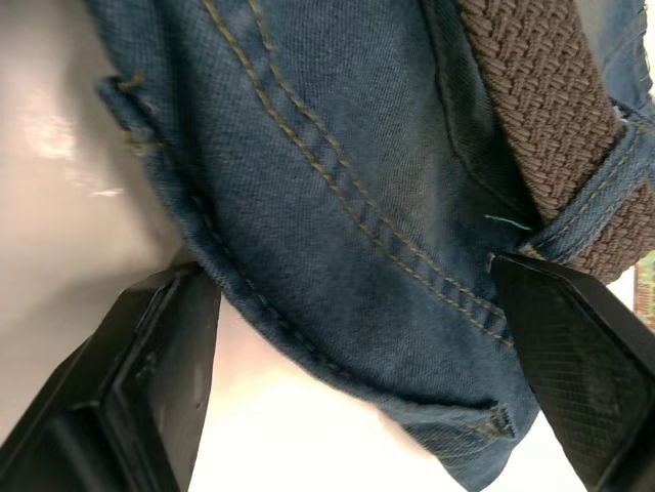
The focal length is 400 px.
Depth to the surface at [142, 293], please. Use a full sentence.

The distance from the camera to the surface at [142, 293] is 6.8 centimetres.

Let me check the distance from the surface at [86, 161] to the surface at [274, 256]. Use a full sentence.

The actual distance between the surface at [86, 161] and the surface at [274, 256] is close to 4.1 centimetres.

Guess how far the surface at [426, 368] is from the lens. Use a full sentence.

The surface at [426, 368] sits 11.5 centimetres from the camera.

Is the surface at [567, 421] less than 11 centimetres from the camera?

Yep

How much distance separates the camera from the surface at [141, 212]? Use a full sentence.

The distance from the camera to the surface at [141, 212] comes out to 8.4 centimetres.

Give the depth of the surface at [533, 355] relative to the camera. Use a full sentence.

Seen from the camera, the surface at [533, 355] lies at a depth of 8.3 centimetres.

